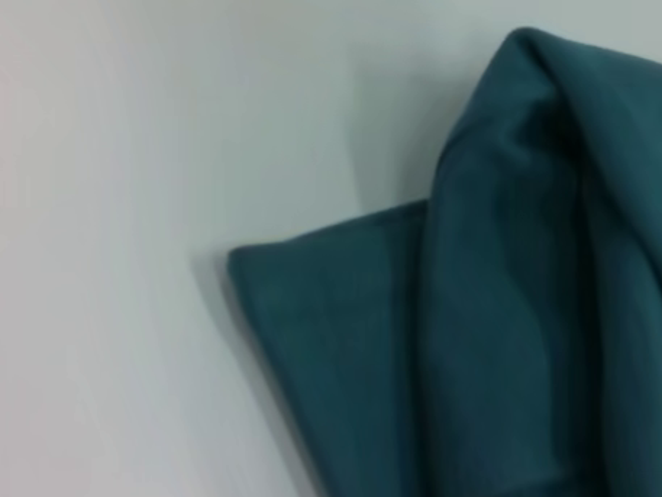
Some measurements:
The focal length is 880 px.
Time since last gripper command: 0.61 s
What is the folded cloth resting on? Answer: The cloth is resting on a plain, pale surface.
How far is the point at x=585, y=338 located from the surface at x=84, y=106? Answer: roughly 0.155 m
What's the camera depth reading for the surface at x=368, y=219? Answer: Maybe 0.258 m.
What's the camera depth reading for the point at x=585, y=338? Answer: 0.256 m or so.
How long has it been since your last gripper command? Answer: It has been 0.61 s since my last gripper command.
Depth estimate for the point at x=65, y=191, please. Answer: Roughly 0.230 m from the viewpoint.
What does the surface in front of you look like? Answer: It is a smooth, plain surface in a pale greyish white.
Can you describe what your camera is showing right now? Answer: A dark teal piece of fabric lies loosely folded on a plain, pale surface, and the view is slightly blurry.
